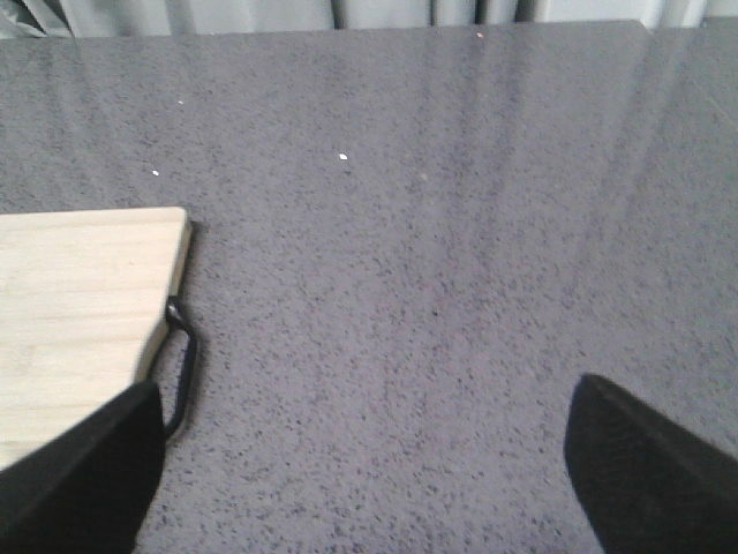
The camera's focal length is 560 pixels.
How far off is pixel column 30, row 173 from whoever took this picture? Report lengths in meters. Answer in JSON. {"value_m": 0.465}
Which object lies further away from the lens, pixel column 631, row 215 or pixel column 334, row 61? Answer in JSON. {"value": "pixel column 334, row 61"}
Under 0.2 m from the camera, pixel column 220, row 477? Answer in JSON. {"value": false}
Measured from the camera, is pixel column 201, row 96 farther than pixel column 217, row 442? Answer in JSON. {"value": true}
